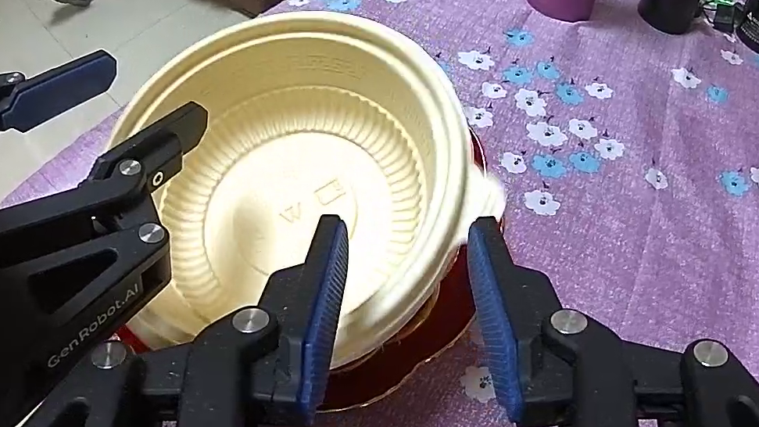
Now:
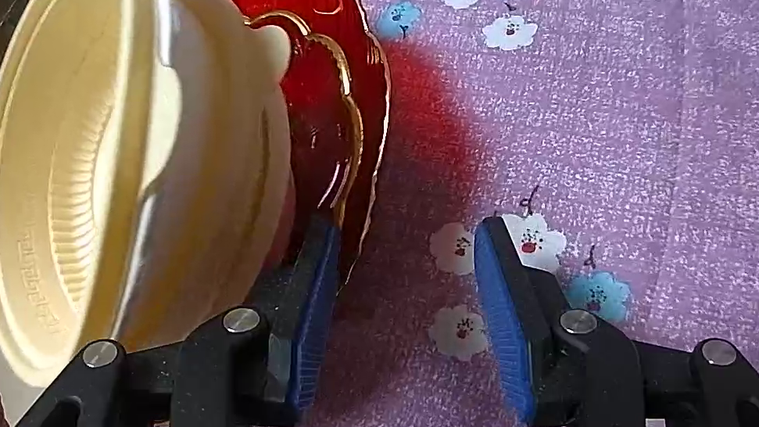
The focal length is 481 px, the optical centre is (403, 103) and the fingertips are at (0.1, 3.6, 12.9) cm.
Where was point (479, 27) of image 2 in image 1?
[522, 191]
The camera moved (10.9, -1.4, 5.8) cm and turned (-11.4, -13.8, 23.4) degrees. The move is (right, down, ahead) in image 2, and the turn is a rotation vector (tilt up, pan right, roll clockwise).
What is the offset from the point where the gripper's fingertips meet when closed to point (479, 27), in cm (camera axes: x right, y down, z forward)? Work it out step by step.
Same point in image 1: (522, 191)
Lens distortion: small
Without the rotation = (522, 191) rotated by (11.4, 13.8, -23.4) degrees = (660, 16)
Disparity in x = 660 − 479 = 181 px
Pixels from centre = 660 − 403 = 257 px
Depth = (focal length × move right − pixels from centre × move ahead) ÷ disparity = (481 × 10.9 − 257 × 5.8) ÷ 181 = (5242.9 − 1490.6) ÷ 181 = 3752.3 ÷ 181 = 20.7 cm
Right of the camera = (x − centre x) × depth ÷ focal length = (479 − 403) × 20.7 ÷ 481 = 3.3 cm
Down from the camera = (y − centre y) × depth ÷ focal length = (27 − 103) × 20.7 ÷ 481 = -3.3 cm
From the fingertips = (right, down, depth) − fingertips = (3.3, -3.3, 20.7) − (0.1, 3.6, 12.9) = (3.2, -6.9, 7.8) cm
Would the fingertips close on that exact spot? no
